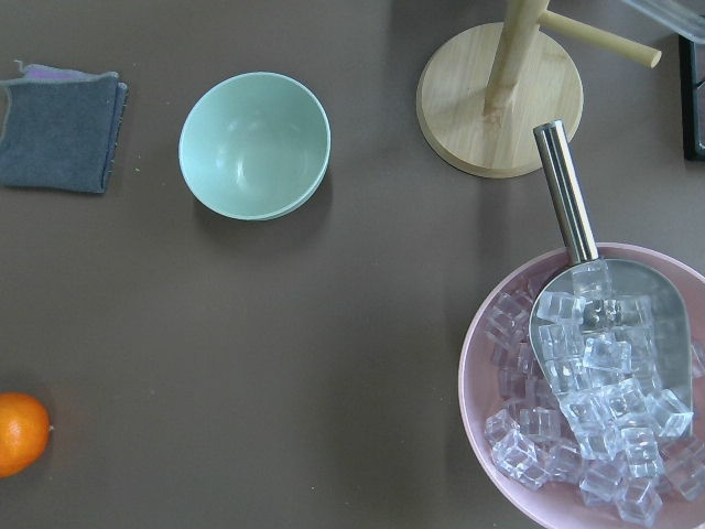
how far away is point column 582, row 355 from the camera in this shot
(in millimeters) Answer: 351 millimeters
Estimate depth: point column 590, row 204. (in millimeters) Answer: 455 millimeters
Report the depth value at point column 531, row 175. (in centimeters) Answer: 46.6 centimeters
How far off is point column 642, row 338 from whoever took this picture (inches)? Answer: 13.7 inches
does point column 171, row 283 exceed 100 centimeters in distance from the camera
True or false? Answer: false
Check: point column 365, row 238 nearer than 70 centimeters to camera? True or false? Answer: true
